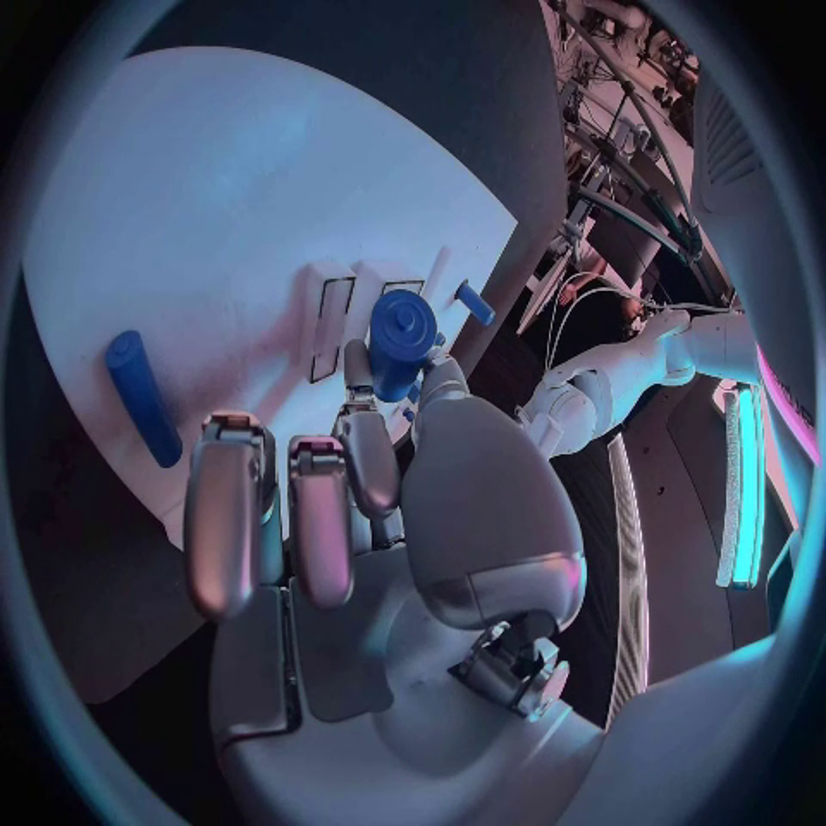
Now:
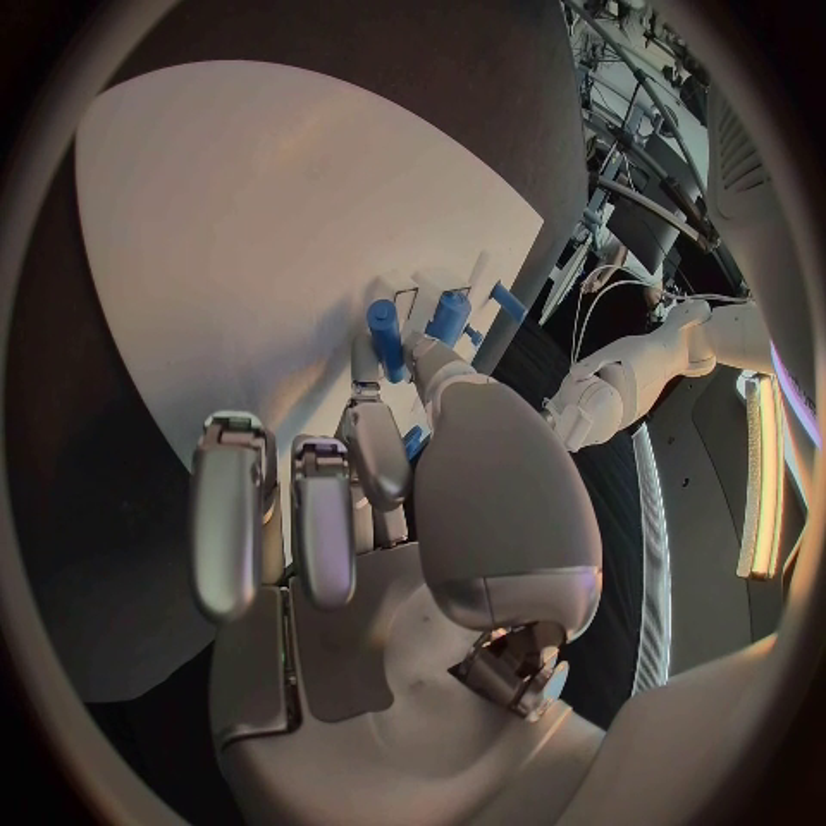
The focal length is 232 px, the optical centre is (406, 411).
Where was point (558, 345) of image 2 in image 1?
[535, 354]
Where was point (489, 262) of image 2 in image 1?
[451, 258]
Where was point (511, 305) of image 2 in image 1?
[481, 309]
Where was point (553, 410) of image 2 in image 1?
[524, 418]
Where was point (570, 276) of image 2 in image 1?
[549, 286]
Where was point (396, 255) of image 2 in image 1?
[332, 242]
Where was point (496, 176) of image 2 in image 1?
[457, 163]
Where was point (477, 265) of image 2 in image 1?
[438, 261]
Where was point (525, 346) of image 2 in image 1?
[502, 355]
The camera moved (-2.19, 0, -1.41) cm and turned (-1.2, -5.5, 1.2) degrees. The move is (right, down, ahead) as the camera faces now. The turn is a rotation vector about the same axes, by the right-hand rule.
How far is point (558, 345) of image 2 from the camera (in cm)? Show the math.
Same point in image 1: (535, 354)
Lens distortion: too large to triangulate
Estimated depth ≈ 204.4 cm
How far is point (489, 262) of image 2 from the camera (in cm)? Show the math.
Same point in image 1: (451, 258)
Lens distortion: too large to triangulate
Estimated depth ≈ 19.0 cm
